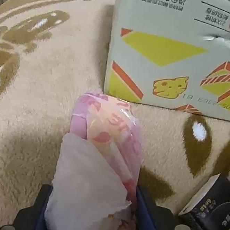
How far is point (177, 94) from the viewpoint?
0.570 ft

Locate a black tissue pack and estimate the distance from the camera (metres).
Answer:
(218, 214), 0.122 metres

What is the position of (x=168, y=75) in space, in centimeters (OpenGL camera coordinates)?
(4.1, 3.0, -15.8)

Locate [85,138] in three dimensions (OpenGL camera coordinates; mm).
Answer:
(-16, -13, -117)

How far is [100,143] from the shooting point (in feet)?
0.38

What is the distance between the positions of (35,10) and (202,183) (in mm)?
334

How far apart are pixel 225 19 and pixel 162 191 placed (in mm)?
126

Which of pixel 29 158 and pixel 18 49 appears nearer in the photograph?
pixel 29 158

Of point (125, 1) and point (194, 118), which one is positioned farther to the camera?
point (194, 118)

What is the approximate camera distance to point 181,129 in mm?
180

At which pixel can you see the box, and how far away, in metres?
(201, 61), 0.144 metres

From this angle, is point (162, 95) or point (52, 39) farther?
point (52, 39)

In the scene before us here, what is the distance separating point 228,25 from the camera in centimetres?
11.6

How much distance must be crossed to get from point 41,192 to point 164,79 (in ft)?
0.39

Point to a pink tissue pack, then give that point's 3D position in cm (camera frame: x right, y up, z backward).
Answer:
[107,138], at (-0.4, -1.3, -12.1)

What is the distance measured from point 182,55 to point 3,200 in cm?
16.1

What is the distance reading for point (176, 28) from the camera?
125mm

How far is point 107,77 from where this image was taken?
0.17 metres

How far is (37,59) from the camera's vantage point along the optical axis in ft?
0.67

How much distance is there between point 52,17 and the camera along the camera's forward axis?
279 millimetres
